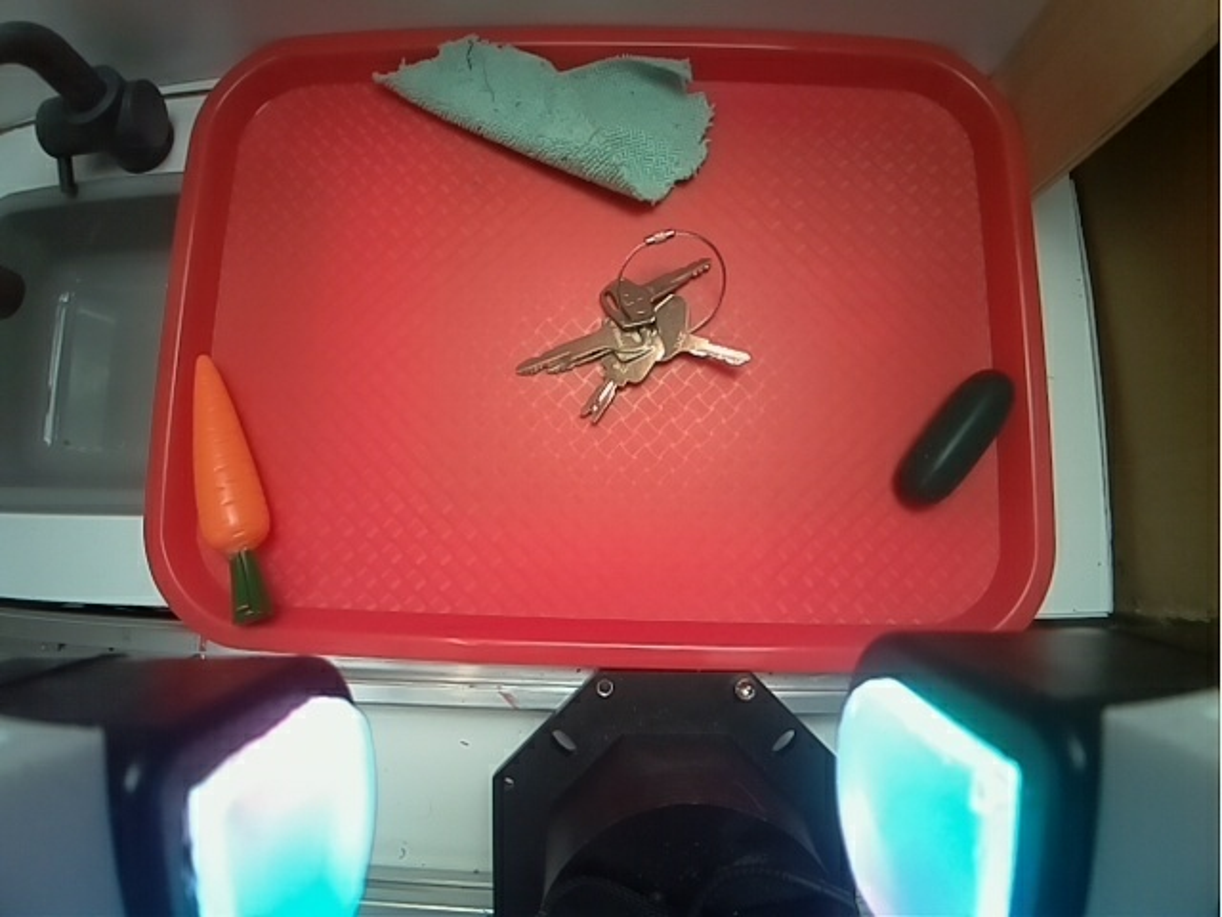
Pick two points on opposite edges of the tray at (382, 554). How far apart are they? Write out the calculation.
True size ≈ 42.0 cm
Opposite edges: (165, 336), (1041, 359)
Apparent size = √((1041 - 165)² + (359 - 336)²) = 876 px
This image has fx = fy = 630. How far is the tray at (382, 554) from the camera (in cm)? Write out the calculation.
Distance from the camera = focal length × true size / apparent size = 630 × 42.0 / 876 = 30.2 cm
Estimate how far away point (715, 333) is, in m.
0.301
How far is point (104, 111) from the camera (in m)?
0.295
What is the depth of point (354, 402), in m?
0.304
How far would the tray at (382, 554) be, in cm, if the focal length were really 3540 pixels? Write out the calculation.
Distance from the camera = focal length × true size / apparent size = 3540 × 42.0 / 876 = 169.7 cm
